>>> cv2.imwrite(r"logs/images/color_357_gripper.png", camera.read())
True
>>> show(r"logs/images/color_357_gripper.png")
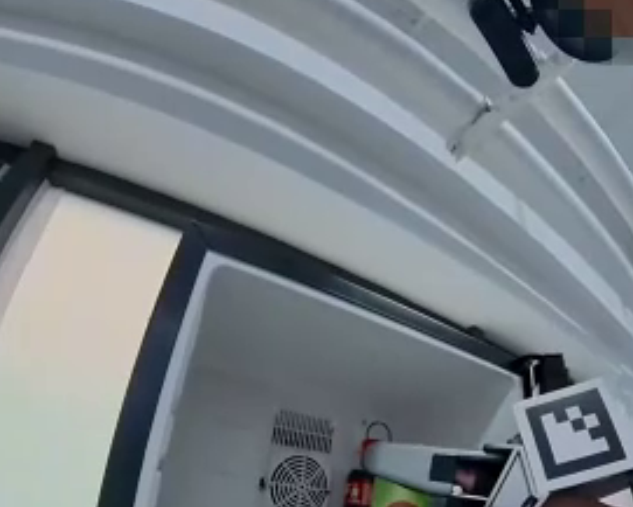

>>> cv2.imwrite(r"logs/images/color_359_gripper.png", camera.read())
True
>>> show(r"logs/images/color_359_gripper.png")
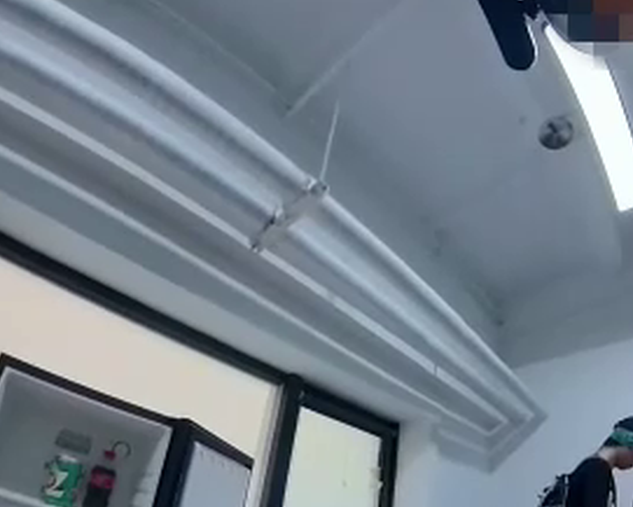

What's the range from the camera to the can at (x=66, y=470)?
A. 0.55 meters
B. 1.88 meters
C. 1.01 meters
A

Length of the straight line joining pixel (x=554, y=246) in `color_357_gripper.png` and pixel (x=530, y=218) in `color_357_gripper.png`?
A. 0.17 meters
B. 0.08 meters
A

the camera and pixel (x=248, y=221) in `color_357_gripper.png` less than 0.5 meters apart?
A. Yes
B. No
B

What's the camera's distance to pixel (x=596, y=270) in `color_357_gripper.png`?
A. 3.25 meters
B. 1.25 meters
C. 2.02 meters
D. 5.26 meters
B

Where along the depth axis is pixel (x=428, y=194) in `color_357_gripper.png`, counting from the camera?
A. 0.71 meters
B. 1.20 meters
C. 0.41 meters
B

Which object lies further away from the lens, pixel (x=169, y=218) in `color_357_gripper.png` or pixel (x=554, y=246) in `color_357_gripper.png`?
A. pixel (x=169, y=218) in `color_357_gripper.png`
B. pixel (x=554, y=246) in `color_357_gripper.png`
B

